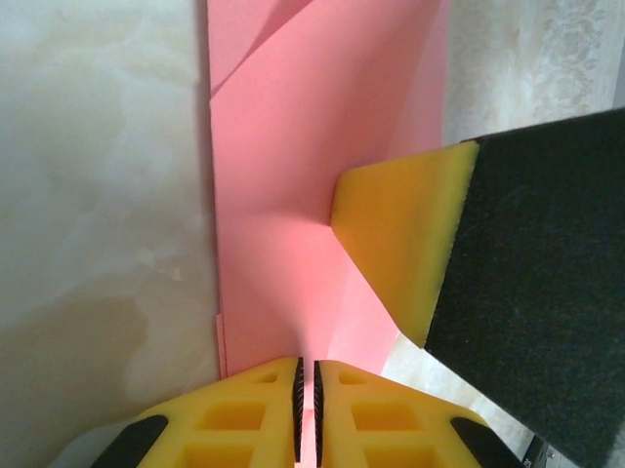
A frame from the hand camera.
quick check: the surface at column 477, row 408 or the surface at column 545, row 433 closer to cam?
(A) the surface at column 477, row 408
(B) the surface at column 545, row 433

(B)

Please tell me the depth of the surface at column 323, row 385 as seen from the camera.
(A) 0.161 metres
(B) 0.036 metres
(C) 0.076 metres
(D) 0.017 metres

(C)

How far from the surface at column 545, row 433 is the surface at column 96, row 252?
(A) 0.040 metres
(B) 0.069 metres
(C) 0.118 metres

(B)

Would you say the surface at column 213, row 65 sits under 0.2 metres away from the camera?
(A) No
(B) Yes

(B)

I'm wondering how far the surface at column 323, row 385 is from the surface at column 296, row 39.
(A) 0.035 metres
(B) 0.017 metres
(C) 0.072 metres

(C)

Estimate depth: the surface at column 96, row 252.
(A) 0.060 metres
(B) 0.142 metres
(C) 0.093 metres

(A)

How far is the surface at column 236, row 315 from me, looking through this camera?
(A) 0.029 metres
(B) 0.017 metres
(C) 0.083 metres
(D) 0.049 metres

(C)

